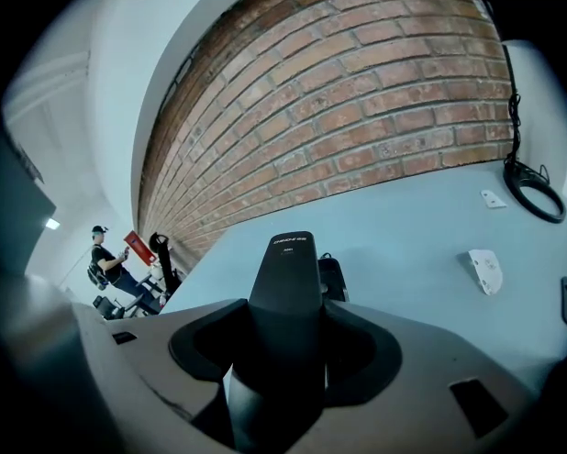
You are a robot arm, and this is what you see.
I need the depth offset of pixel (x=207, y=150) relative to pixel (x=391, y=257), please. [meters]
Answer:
About 0.305 m
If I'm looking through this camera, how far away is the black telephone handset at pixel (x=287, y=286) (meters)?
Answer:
About 0.106 m
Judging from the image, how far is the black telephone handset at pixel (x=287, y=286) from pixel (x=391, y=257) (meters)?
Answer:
About 0.186 m
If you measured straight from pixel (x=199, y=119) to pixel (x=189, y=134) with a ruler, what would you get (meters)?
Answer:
About 0.097 m
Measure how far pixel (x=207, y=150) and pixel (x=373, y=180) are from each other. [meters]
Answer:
About 0.618 m
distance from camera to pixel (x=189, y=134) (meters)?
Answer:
About 0.463 m
